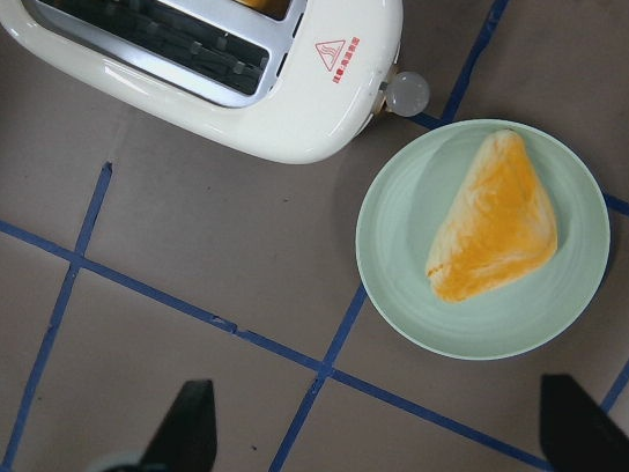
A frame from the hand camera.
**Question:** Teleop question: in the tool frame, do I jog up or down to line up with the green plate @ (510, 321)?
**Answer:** down

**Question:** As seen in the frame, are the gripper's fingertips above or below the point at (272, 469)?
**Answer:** above

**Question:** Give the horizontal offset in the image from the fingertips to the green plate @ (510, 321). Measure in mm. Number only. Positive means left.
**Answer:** -135

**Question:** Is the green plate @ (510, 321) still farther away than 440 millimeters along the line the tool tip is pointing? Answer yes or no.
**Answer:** no

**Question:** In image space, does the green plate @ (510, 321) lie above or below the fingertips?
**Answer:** above

